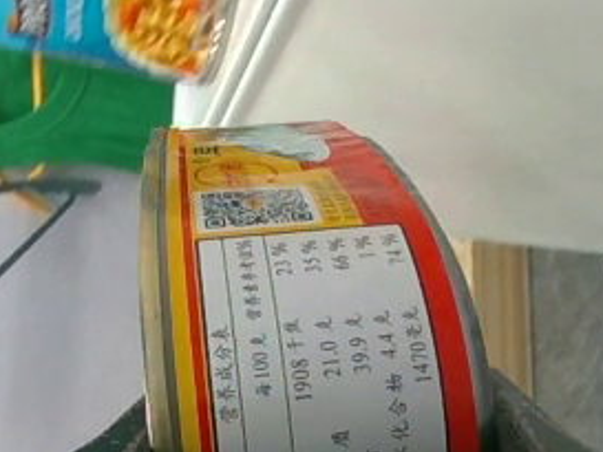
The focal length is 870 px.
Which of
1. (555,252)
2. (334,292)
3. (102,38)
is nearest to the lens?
(334,292)

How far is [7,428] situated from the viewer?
2.593 feet

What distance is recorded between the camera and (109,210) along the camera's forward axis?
86.8cm

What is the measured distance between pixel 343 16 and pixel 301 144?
14.6 centimetres

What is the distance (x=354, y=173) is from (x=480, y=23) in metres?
0.165

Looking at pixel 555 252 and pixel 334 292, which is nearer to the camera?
pixel 334 292

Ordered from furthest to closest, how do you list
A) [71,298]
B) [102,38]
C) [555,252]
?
[71,298] → [555,252] → [102,38]

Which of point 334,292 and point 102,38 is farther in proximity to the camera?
point 102,38

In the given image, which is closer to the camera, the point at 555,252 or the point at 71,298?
the point at 555,252

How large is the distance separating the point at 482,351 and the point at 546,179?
32.6cm

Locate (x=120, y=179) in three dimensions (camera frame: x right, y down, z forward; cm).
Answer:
(-17.9, -4.4, 87.9)

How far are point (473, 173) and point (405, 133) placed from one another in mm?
62

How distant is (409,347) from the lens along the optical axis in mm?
118

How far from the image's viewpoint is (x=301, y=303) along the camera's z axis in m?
0.120

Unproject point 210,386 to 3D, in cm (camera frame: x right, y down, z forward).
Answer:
(-1.2, 2.1, 11.3)

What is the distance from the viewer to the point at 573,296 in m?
0.638

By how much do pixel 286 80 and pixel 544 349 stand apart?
16.54 inches

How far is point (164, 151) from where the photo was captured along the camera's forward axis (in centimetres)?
15.1

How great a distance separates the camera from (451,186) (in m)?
0.443

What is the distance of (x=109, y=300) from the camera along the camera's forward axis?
2.775 feet

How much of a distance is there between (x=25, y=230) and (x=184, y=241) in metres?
0.754

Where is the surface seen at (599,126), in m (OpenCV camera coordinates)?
(0.128, -0.042, 0.367)

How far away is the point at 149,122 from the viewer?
0.814 meters
